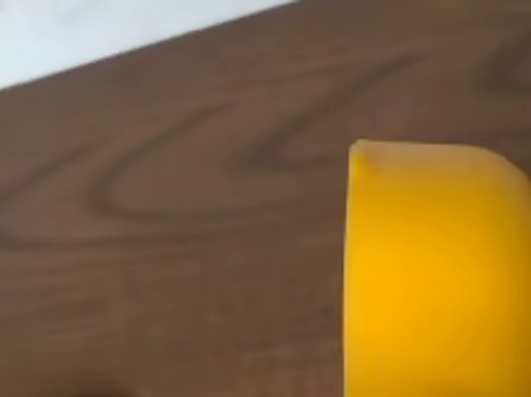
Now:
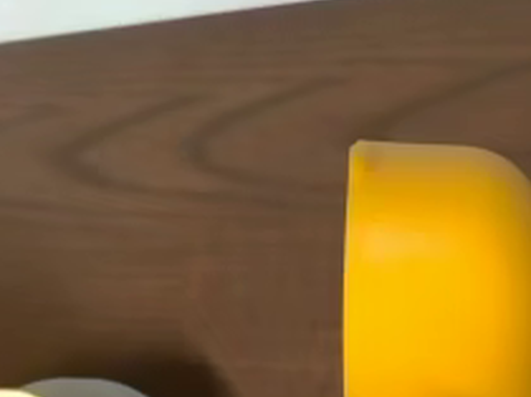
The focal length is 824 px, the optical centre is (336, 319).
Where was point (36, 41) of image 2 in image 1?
out of view
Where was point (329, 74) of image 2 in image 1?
[217, 102]
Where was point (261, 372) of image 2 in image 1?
out of view
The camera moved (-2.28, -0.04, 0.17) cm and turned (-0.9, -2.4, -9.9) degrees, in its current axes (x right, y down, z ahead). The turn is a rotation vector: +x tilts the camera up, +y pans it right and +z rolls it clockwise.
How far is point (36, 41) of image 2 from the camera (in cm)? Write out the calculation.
In image 1: out of view, so can't triangulate
Depth ≈ 57.4 cm
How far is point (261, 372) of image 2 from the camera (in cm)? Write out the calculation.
In image 1: out of view, so can't triangulate
Depth ≈ 41.4 cm
